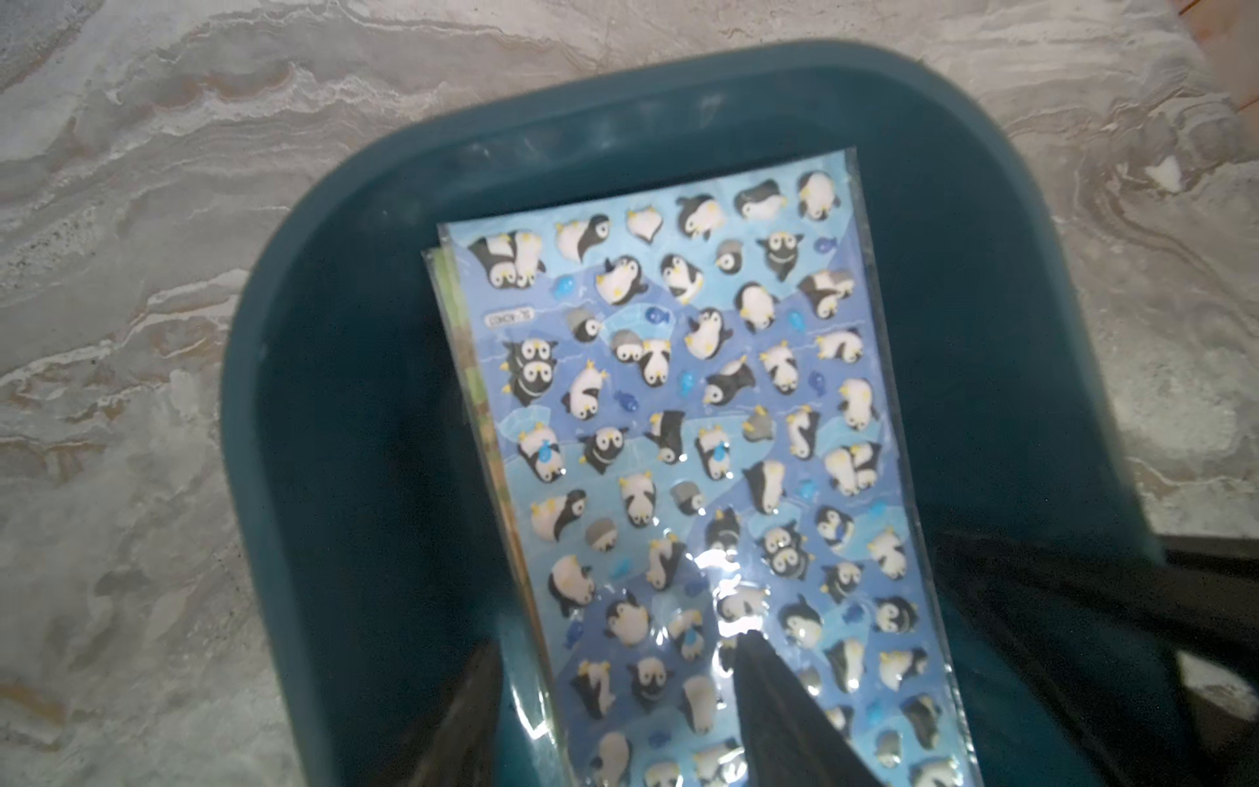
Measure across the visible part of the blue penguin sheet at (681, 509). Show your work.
Actual size ≈ 9.7 cm
Edges: (509, 545), (902, 465)
Size in pixels = sqrt((902 - 509)^2 + (545 - 465)^2) = 401 px
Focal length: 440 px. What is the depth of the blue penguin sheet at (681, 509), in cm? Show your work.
Depth = focal length * actual size / size in pixels = 440 * 9.7 / 401 = 10.6 cm
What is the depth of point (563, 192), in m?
0.101
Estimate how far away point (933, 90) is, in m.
0.091
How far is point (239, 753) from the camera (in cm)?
13.8
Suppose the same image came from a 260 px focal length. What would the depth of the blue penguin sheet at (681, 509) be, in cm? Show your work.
Depth = focal length * actual size / size in pixels = 260 * 9.7 / 401 = 6.3 cm
